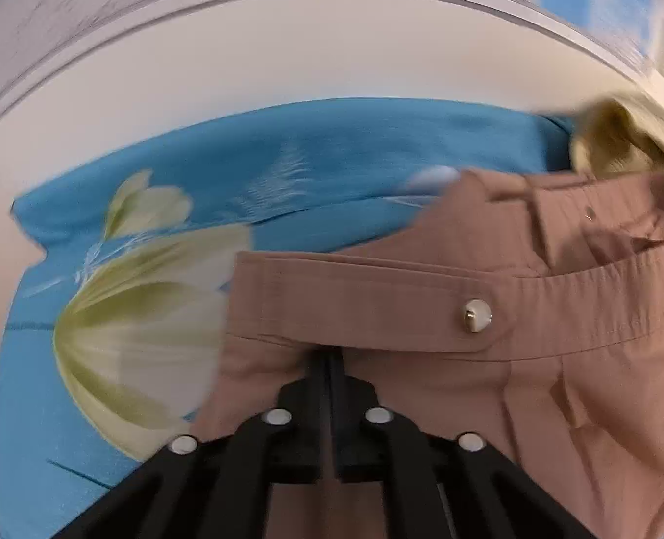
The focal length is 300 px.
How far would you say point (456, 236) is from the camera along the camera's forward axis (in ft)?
0.497

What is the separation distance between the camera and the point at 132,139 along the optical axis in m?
0.184

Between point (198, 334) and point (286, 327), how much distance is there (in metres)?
0.073

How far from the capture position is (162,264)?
176 millimetres

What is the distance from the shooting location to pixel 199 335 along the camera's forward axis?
15.6 cm

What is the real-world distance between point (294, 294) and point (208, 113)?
16.1 centimetres

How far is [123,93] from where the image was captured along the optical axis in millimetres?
152

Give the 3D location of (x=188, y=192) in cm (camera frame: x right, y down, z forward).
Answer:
(-11.5, -6.3, 22.2)

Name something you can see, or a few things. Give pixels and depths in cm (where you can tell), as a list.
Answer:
- white bench (271, 67): 17.2 cm
- pale yellow garment (614, 142)
- dusty-pink cotton trousers (467, 337): 12.3 cm

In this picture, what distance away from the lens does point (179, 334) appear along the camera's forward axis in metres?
0.156

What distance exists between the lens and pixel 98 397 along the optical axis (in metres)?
0.132

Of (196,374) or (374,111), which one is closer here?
(196,374)

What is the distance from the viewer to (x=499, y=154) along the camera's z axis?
22.4cm

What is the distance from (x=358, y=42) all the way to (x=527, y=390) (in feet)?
0.765

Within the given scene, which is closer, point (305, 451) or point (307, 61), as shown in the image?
point (305, 451)

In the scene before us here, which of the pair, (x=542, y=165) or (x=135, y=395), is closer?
(x=135, y=395)

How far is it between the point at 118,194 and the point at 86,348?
0.436ft

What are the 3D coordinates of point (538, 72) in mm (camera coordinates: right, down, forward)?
(187, -179, 185)
